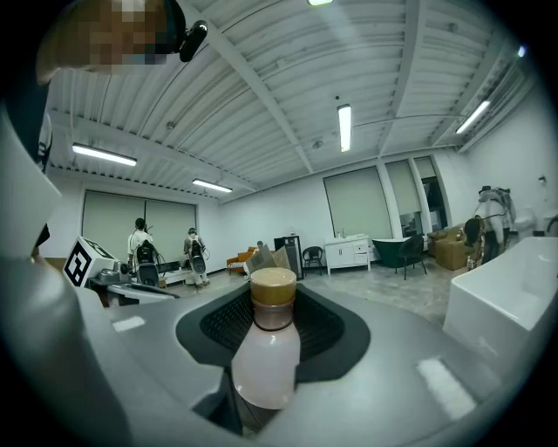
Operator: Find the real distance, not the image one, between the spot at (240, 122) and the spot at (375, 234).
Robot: About 3.77 metres, straight-line.
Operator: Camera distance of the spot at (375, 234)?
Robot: It's roughly 2.94 metres from the lens.
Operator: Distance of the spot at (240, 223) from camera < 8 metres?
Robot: Yep
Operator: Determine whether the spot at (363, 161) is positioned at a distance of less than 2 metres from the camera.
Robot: Nope
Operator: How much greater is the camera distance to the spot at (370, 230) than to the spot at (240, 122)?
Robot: Roughly 1.33 metres.
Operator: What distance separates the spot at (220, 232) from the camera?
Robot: I'd estimate 4.81 metres.
